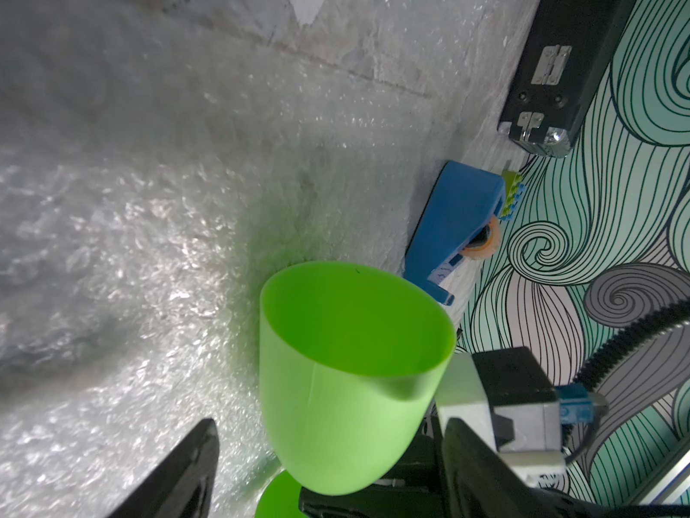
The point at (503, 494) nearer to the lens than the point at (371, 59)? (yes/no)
Yes
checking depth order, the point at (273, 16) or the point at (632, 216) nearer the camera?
The point at (273, 16)
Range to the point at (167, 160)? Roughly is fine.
9 cm
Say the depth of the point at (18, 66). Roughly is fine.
6 cm
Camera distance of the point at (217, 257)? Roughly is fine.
11 cm
